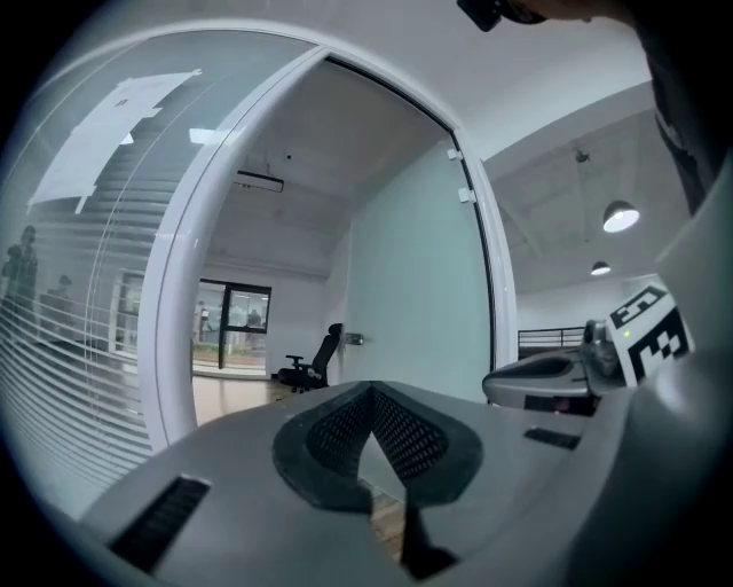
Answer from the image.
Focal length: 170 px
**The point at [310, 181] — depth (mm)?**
2370mm

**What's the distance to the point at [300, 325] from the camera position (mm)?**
3168mm

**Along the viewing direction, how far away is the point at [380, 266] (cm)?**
105.7cm

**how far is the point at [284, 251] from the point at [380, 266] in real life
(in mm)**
2723mm

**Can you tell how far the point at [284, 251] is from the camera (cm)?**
308.9cm

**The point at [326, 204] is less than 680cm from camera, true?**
Yes

